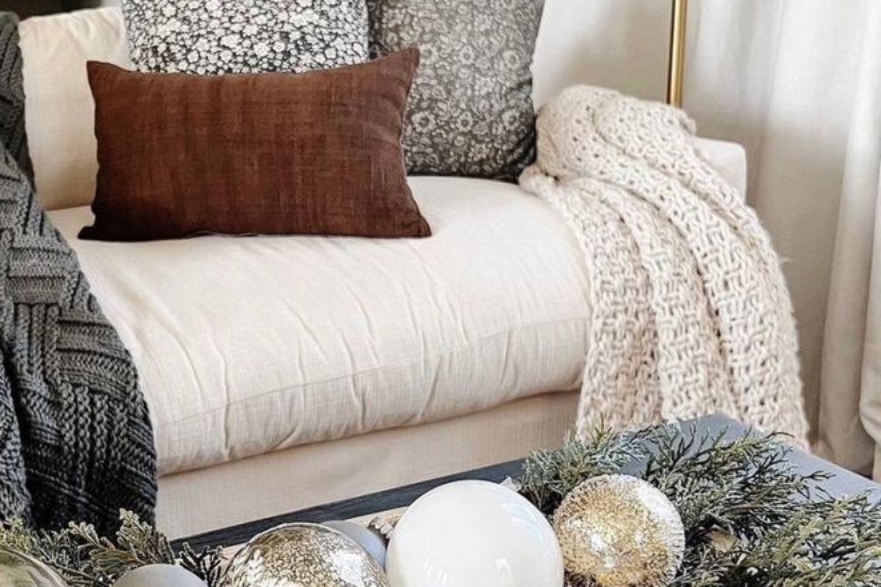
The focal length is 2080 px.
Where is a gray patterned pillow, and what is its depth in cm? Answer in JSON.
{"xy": [456, 43], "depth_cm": 358.4}
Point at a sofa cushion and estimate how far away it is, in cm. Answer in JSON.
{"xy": [344, 322], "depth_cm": 309.9}
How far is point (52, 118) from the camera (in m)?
3.474
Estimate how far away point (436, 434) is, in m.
3.263
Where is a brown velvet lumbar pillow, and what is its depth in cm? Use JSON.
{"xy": [253, 154], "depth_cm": 327.9}
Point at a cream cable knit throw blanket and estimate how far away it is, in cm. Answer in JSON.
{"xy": [668, 270], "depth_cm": 333.9}
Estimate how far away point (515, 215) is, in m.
3.403
